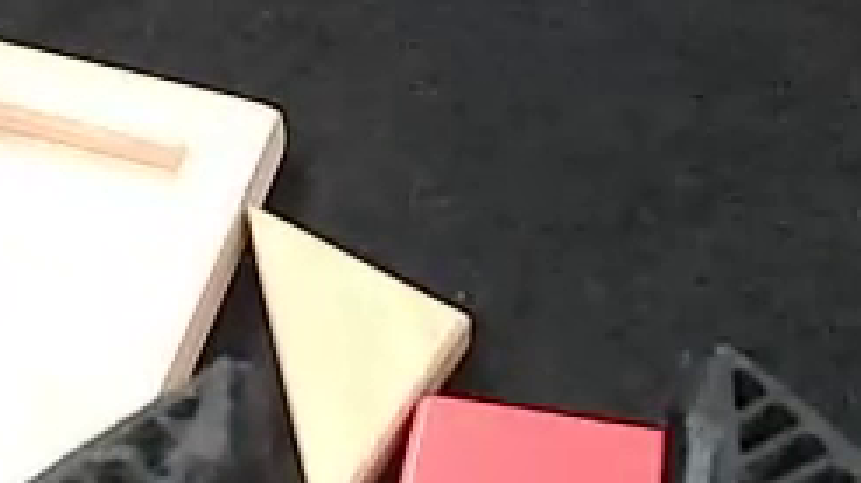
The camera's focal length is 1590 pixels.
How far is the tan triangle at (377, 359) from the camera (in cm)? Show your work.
True span ~ 2.2 cm
Endpoints: (286, 380), (467, 339)
Span in the image = sqrt((467 - 286)**2 + (380 - 339)**2) = 186 px
Distance = focal length * true span / span in the image = 1590 * 2.2 / 186 = 18.8 cm
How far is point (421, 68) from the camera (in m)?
0.221
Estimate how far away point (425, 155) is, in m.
0.213
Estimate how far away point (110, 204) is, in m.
0.209
